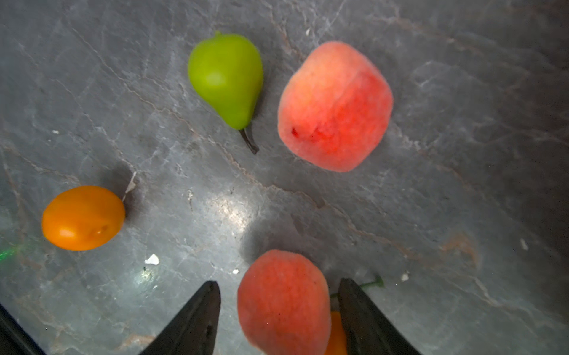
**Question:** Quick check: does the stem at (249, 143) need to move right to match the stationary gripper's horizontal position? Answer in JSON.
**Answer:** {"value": true}

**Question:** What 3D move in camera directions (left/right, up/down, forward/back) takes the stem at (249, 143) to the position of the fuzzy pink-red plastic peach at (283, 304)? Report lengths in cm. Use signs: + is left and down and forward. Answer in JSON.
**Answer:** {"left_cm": -1.7, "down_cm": 6.1, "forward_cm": -2.8}

